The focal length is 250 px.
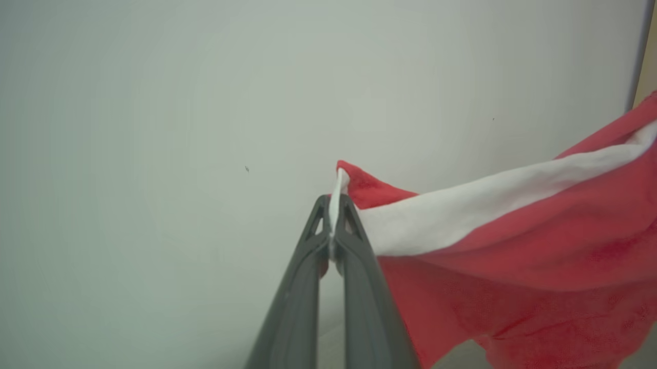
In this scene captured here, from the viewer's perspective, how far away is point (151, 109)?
32.5 cm

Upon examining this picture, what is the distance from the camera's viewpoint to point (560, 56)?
2.172ft

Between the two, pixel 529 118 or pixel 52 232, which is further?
pixel 529 118

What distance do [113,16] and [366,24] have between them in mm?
366

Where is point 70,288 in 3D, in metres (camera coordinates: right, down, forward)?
(-0.363, 0.130, 0.328)

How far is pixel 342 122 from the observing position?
44.8 centimetres

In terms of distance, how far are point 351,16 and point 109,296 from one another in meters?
0.583

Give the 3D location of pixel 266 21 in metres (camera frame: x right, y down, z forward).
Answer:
(-0.091, -0.261, 0.360)

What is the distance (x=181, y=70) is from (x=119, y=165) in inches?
6.08

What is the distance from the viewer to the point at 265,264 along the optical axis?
44.6 centimetres

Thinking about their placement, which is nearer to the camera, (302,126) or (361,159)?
(302,126)

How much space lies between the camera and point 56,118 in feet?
0.930

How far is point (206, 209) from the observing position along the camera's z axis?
15.14 inches

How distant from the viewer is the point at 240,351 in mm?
464

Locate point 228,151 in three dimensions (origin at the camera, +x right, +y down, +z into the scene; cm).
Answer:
(-15.3, -6.8, 38.0)

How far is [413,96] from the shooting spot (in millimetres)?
499

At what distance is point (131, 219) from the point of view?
343 millimetres

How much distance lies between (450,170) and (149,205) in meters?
0.610

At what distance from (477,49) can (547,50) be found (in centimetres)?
28.7

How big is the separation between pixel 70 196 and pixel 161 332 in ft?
0.819

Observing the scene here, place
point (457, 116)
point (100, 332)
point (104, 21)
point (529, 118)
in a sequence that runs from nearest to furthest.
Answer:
1. point (104, 21)
2. point (100, 332)
3. point (457, 116)
4. point (529, 118)

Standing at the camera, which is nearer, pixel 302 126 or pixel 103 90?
pixel 103 90

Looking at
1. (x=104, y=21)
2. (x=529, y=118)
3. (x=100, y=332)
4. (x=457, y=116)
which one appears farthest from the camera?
(x=529, y=118)
